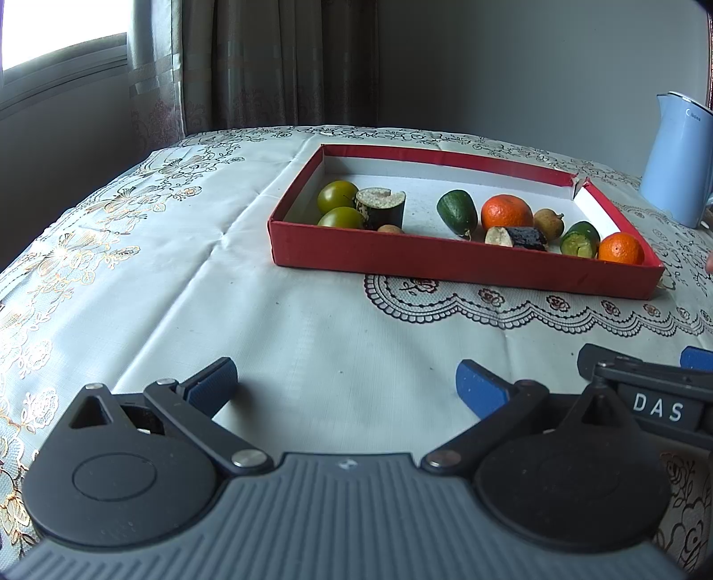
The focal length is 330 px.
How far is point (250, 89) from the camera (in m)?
0.671
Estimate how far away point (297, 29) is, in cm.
69.6
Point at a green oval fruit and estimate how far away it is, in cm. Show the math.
Location: (456, 210)
Edge pixels: (447, 192), (472, 235)
Size in pixels = √((472 - 447)² + (235 - 192)²) = 50 px
Actual size ≈ 3.9 cm
Distance from the camera = focal length × actual size / size in pixels = 330 × 3.9 / 50 = 25.7 cm
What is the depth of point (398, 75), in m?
1.072
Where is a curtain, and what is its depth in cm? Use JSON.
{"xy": [267, 62], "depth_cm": 68.1}
